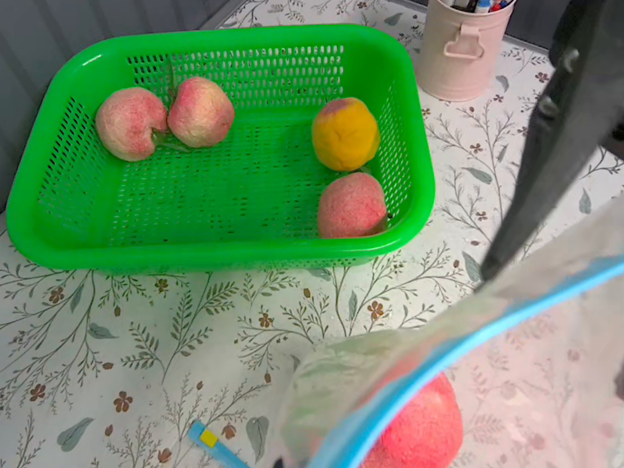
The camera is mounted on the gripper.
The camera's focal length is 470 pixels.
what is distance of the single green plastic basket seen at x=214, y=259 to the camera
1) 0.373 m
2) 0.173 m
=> 1
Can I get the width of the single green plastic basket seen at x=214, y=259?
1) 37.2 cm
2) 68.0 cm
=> 1
